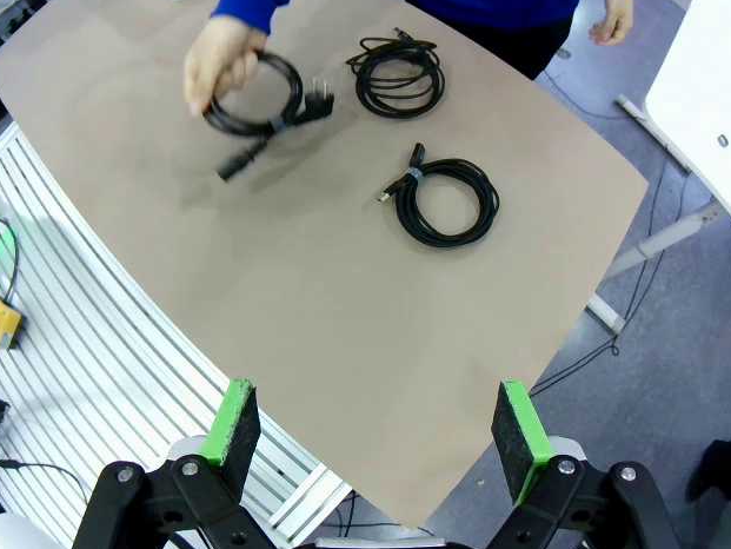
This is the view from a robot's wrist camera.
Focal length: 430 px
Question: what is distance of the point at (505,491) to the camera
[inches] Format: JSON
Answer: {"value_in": 51.1}

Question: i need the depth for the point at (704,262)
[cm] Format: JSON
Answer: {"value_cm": 154.0}

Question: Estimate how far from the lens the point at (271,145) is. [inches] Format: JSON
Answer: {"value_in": 21.0}

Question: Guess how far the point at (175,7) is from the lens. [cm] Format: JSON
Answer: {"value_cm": 60.4}

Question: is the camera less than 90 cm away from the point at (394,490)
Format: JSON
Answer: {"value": true}

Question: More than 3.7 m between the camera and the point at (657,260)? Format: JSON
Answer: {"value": false}

